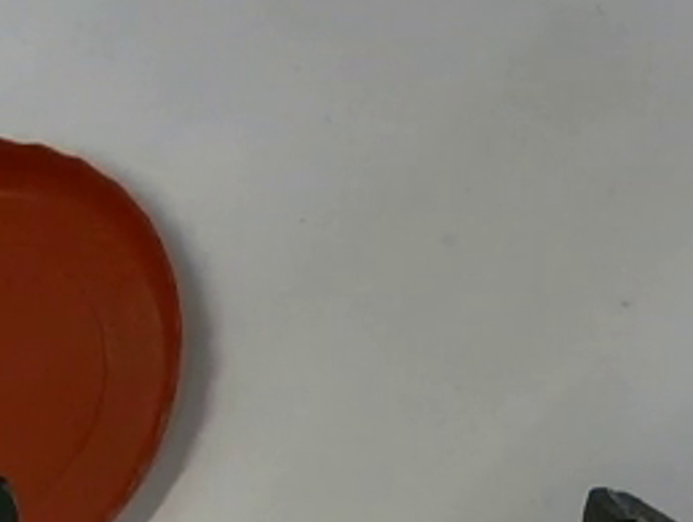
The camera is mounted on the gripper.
Find the depth of pixel x=239, y=143. (Unit: centimetres) Approximately 38.7 centimetres.
Find the depth of pixel x=675, y=491. (Unit: centimetres) Approximately 31.0 centimetres.
Find the depth of pixel x=268, y=124. (Unit: centimetres) Approximately 38.8 centimetres.
Find the depth of pixel x=573, y=362. (Unit: centimetres) Approximately 33.2 centimetres.
Find the depth of pixel x=327, y=38. (Unit: centimetres) Approximately 39.9 centimetres.
Find the depth of pixel x=504, y=410. (Unit: centimetres) Approximately 32.9 centimetres.
What's the range from the camera to pixel x=691, y=343? (Unit: centimetres) Around 32.8 centimetres.
